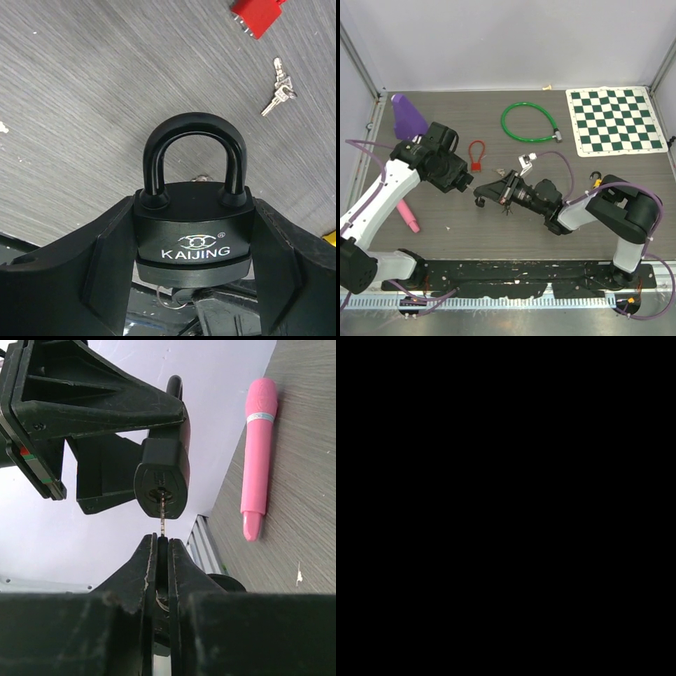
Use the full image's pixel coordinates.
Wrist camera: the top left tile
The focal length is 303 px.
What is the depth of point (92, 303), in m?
0.082
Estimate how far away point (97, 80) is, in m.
0.254
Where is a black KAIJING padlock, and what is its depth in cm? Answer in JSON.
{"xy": [193, 224], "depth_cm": 12.1}
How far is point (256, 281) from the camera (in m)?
0.122
